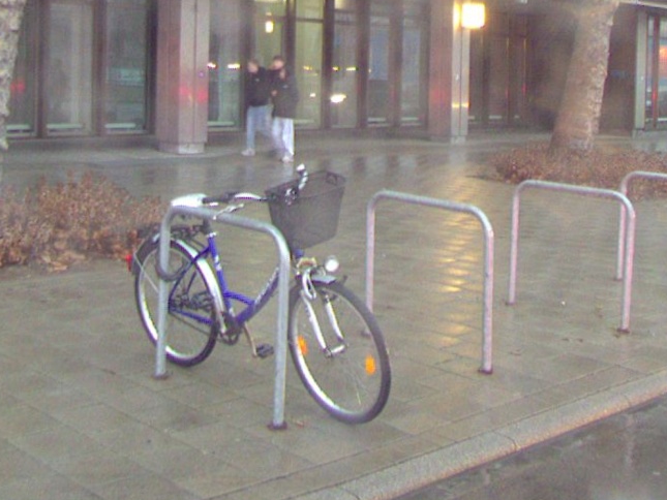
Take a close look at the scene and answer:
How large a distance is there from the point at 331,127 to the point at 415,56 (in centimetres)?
552

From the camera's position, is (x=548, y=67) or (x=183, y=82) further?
(x=548, y=67)

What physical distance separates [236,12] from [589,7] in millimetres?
8345

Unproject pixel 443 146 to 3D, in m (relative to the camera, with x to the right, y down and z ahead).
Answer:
(2.14, -1.98, 20.38)

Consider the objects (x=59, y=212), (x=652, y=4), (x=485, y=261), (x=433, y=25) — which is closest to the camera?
(x=59, y=212)

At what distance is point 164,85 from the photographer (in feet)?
55.3

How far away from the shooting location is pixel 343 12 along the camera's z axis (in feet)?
79.6

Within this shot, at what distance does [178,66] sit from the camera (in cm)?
1657

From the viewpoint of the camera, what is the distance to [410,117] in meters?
25.7

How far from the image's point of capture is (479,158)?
18.0 m

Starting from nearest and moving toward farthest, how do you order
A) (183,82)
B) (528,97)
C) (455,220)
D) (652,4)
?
(455,220), (183,82), (652,4), (528,97)

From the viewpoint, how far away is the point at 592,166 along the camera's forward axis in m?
14.5

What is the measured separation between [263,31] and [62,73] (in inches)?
257

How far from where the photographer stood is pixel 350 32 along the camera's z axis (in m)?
24.2

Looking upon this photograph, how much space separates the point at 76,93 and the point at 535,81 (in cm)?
1479

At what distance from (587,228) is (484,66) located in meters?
17.3

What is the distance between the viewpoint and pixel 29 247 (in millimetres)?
7467

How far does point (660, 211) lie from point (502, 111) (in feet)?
60.1

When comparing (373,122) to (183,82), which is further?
(373,122)

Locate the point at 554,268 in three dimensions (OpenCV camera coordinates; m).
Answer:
(1.78, 0.12, 8.59)

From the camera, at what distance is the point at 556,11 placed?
2845 cm

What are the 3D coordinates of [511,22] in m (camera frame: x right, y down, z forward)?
(4.90, -6.07, 28.22)

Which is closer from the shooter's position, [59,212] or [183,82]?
[59,212]
